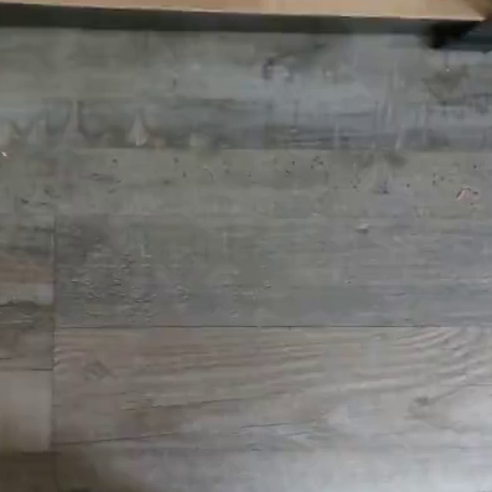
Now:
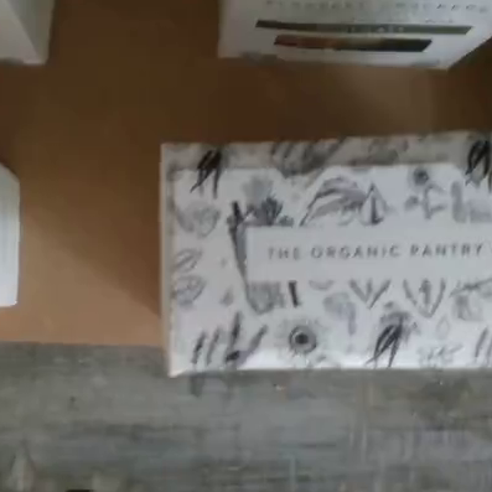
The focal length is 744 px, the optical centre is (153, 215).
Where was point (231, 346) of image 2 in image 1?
out of view
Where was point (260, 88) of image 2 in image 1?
out of view
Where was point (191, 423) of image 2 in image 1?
[263, 99]
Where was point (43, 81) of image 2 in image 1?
out of view
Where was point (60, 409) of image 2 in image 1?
[166, 88]
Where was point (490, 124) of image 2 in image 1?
out of view
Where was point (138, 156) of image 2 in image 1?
out of view
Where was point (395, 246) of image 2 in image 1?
out of view
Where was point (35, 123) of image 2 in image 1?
out of view
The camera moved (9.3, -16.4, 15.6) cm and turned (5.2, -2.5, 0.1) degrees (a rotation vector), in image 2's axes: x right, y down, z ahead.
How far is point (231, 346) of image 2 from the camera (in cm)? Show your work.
Match in image 1: out of view, so can't triangulate
Depth: about 20.0 cm
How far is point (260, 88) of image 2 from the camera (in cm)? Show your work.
Match in image 1: out of view, so can't triangulate
Depth: about 39.4 cm
